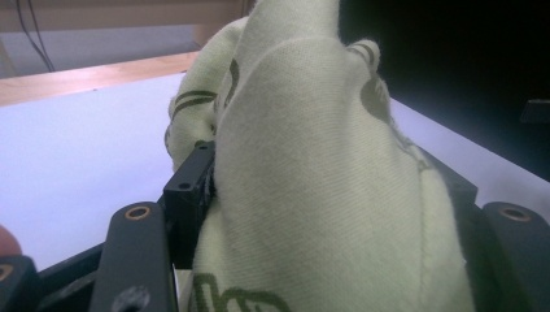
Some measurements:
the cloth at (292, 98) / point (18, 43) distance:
159.3 cm
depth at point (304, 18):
6.9 cm
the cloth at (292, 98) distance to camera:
6.2 cm
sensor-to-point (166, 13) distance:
143.6 cm
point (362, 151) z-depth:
6.2 cm
